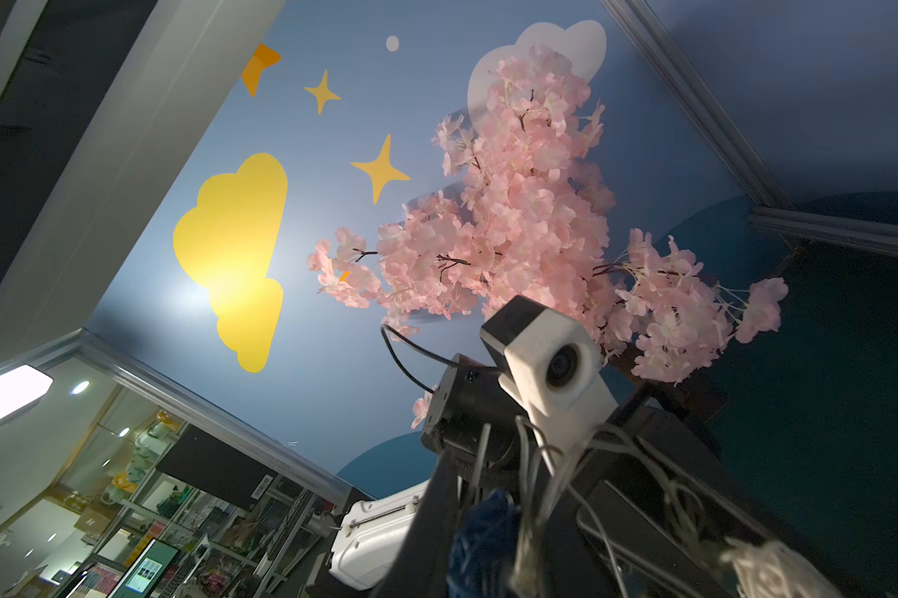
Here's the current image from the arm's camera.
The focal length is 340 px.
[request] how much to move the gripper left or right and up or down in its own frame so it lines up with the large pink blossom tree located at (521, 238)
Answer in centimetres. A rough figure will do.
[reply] 4 cm to the right / 3 cm down
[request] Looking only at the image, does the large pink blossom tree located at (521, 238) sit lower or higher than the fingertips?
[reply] Higher
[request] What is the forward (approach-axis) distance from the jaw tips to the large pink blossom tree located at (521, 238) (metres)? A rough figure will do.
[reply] About 0.28 m
